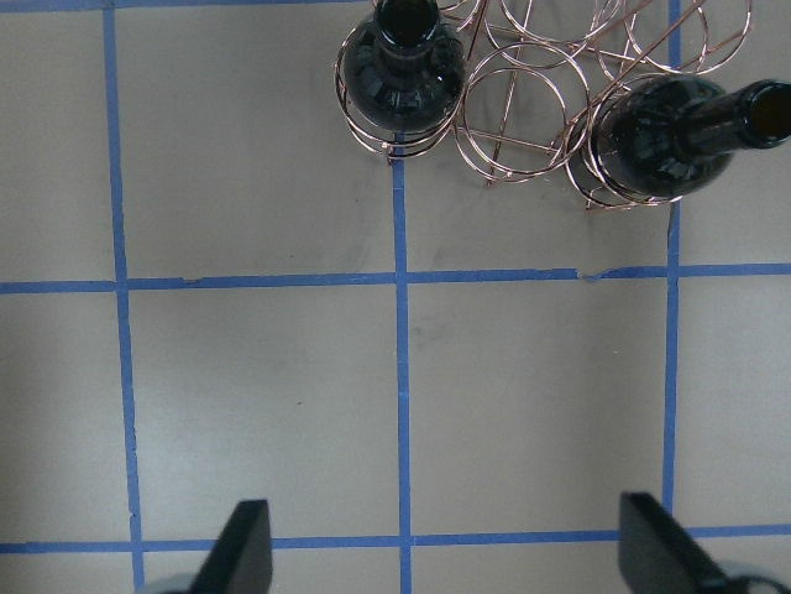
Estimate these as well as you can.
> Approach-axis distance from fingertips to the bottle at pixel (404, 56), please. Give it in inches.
Around 3.8 in.
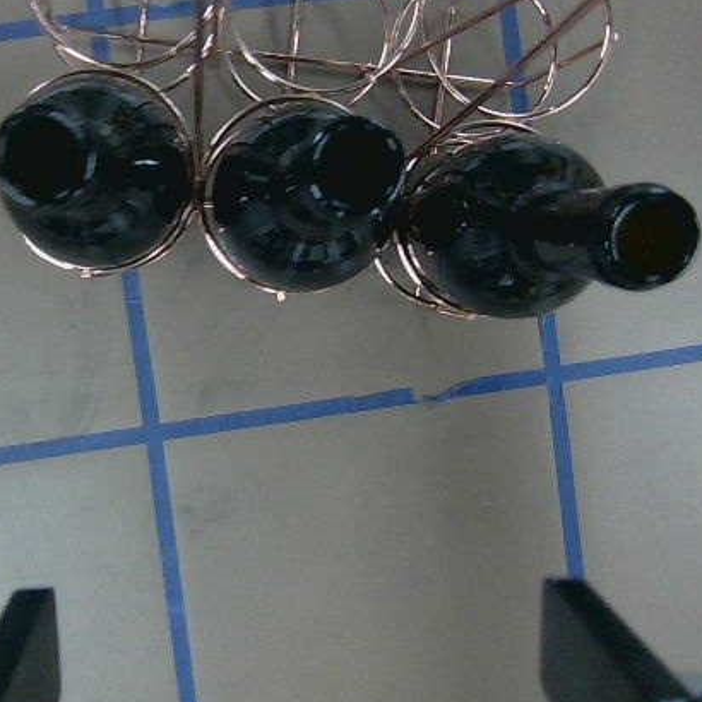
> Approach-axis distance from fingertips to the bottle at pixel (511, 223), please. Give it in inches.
Around 4.9 in.
